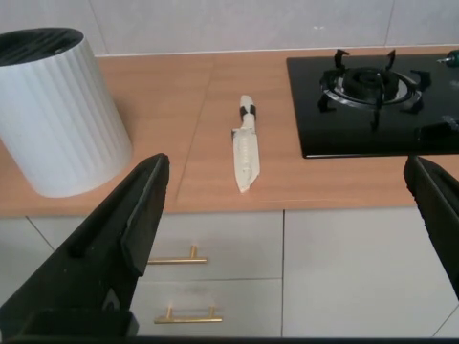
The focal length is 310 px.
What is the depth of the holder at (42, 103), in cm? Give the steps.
Real size ≈ 24.2 cm
Opposite edges: (12, 32), (81, 193)
Size in the image = √((81 - 12)² + (193 - 32)²) = 175 px
Depth = focal length × real size / size in the image = 310 × 24.2 / 175 = 42.9 cm
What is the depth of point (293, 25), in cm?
80.0
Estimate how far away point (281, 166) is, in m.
0.501
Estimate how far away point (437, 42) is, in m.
0.832
